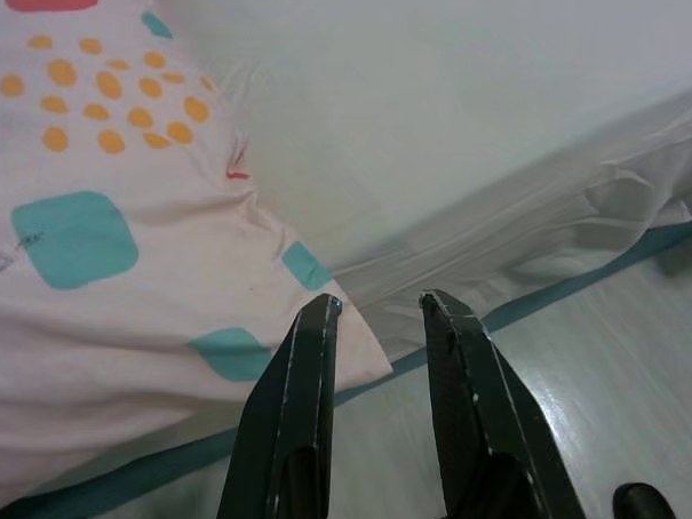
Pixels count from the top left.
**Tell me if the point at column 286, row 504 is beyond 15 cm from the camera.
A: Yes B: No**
B

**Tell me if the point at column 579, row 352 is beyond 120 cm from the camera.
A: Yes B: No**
B

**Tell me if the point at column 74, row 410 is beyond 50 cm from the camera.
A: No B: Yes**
A

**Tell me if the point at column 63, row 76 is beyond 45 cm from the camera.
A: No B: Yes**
A

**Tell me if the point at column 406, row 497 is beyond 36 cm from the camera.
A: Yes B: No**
A

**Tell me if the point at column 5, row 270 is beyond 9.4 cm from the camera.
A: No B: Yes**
B

